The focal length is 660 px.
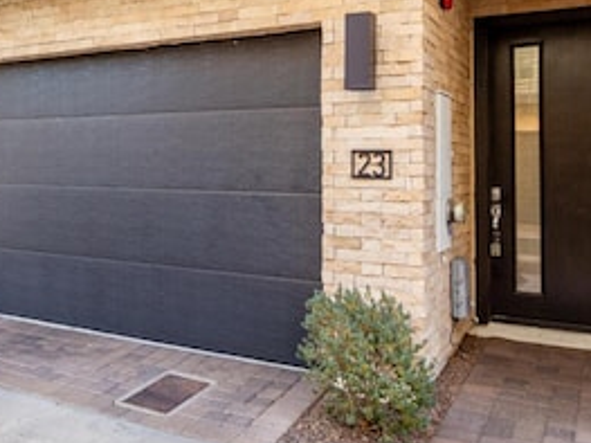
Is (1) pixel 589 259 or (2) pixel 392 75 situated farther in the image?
(1) pixel 589 259

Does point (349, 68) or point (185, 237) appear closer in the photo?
point (349, 68)

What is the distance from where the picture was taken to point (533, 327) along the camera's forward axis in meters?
6.18

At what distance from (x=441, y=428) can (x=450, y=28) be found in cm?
279

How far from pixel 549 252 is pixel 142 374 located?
11.6 ft

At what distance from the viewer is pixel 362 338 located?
3.83 meters

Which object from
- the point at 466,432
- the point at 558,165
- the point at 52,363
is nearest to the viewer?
the point at 466,432

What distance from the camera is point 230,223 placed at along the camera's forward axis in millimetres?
5075

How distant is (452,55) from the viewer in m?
5.18

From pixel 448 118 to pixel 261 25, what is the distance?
1550mm

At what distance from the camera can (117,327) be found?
18.5 ft

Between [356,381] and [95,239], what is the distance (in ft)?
9.27

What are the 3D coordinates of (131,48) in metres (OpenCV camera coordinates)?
(-1.36, -1.43, 5.17)

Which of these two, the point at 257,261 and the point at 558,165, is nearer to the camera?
the point at 257,261

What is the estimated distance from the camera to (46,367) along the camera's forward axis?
482cm

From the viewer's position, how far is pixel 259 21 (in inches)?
181

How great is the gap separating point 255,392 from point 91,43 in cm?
302

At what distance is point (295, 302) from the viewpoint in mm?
4928

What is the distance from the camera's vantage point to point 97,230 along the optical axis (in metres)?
5.62

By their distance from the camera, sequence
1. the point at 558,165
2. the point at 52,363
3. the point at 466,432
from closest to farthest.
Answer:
the point at 466,432
the point at 52,363
the point at 558,165

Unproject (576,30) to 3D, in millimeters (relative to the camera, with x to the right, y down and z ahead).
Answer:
(2254, -1589, 5670)

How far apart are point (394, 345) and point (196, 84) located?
8.10 ft

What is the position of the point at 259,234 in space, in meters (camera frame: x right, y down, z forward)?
(-0.29, 0.09, 4.98)
